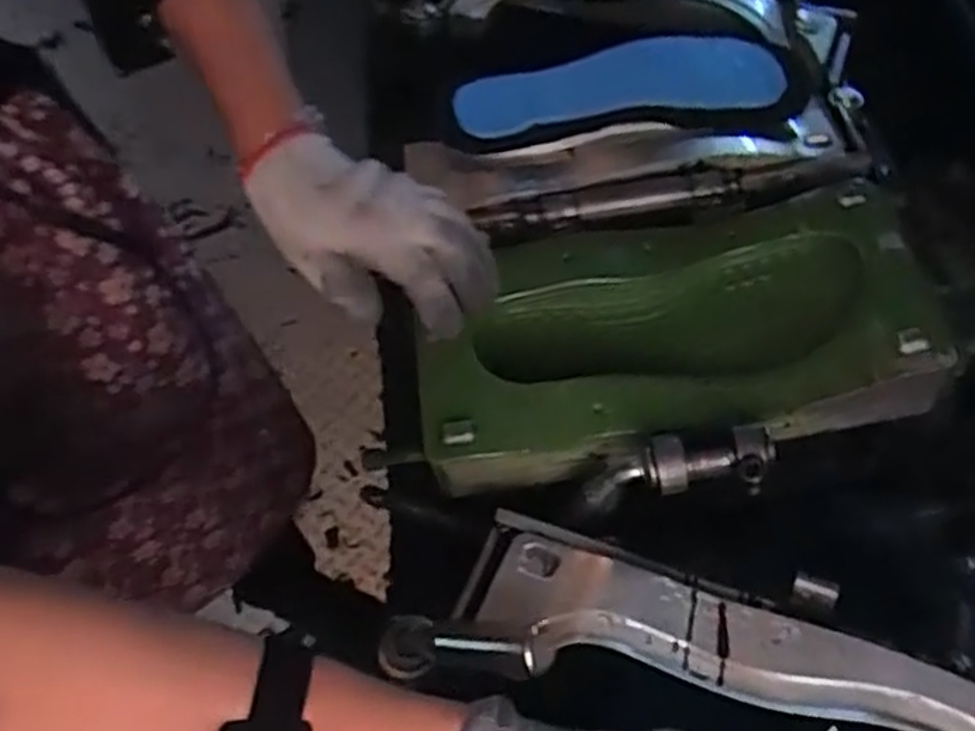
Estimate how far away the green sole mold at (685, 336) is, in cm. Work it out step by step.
Opposite edges: (417, 384), (936, 288)
Actual size ≈ 36.0 cm
Apparent size = sqrt((936 - 417)^2 + (384 - 288)^2) = 528 px
Focal length ≈ 890 px
Distance from the camera = focal length * actual size / apparent size = 890 * 36.0 / 528 = 60.7 cm
